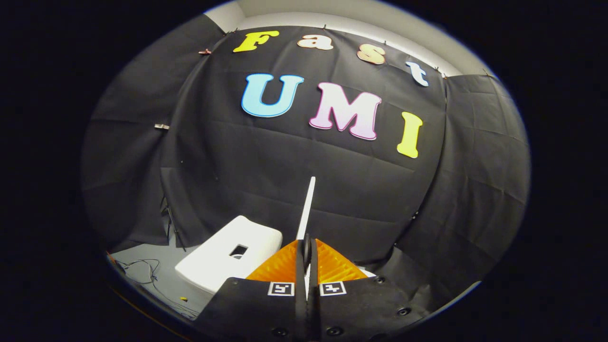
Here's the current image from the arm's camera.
closer to camera: the surface at (190, 234) or the black cloth wall seen at (294, 156)? black cloth wall seen at (294, 156)
The surface at (205, 134) is how far from the camera in cm? Just the number. 79.0
Is the surface at (373, 212) less than 30 centimeters out from the lens? Answer yes or no. No.
Give the depth of the surface at (426, 117) relative to the camera. Answer in cm. Just the number. 73.6
Find the distance between the surface at (324, 225) and the camera. Answer in cm. Just the number. 85.3
what is distance of the surface at (255, 192) to the camera
Answer in cm. Just the number. 83.8
Report the depth value at the surface at (389, 162). Answer in cm. Just the number. 79.0
